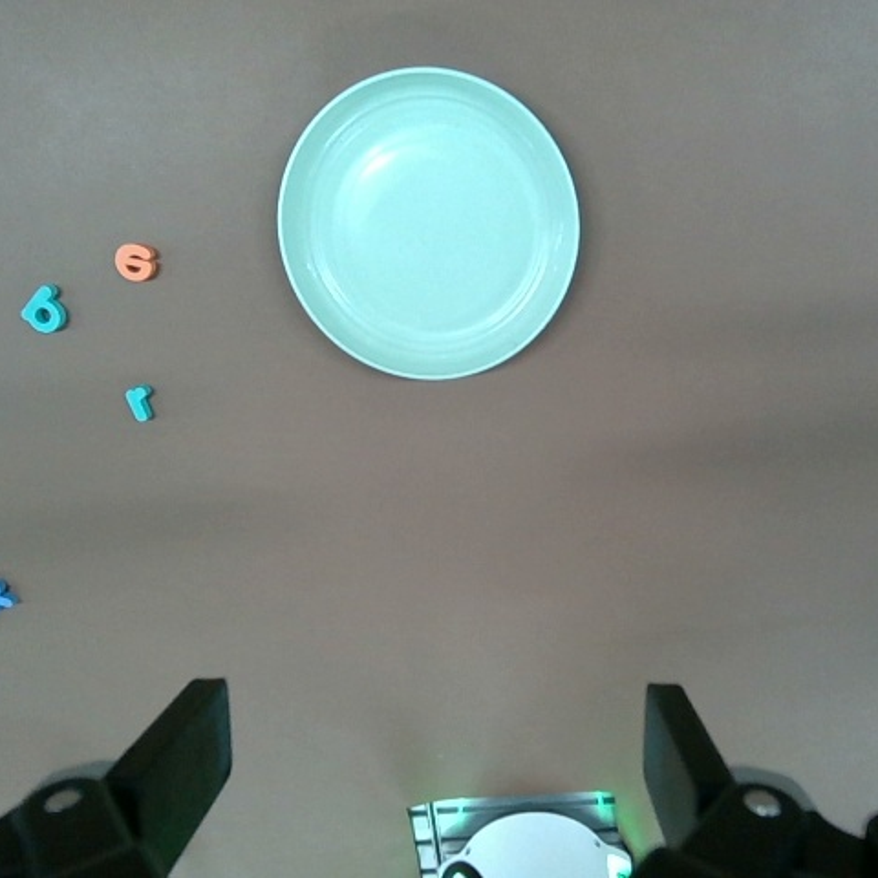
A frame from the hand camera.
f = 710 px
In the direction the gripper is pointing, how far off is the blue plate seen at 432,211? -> approx. 341mm
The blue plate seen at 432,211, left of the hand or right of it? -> left
